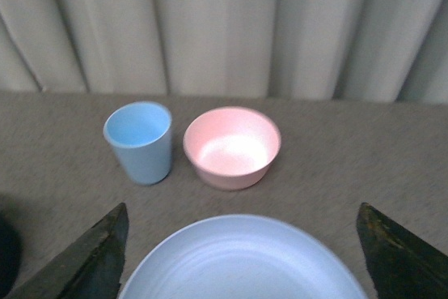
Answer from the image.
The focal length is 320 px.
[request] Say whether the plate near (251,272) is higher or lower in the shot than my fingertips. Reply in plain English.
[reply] The plate near (251,272) is lower in the shot.
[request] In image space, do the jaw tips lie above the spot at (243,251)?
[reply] Yes.
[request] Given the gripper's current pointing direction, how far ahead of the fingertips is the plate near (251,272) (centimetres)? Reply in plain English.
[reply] About 13.4 cm, forward only.
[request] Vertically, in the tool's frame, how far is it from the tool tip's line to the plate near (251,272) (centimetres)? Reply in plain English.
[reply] Move 20.4 cm down.
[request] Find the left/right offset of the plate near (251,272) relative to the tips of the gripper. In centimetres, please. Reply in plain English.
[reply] Estimate: 3.2 cm to the right.
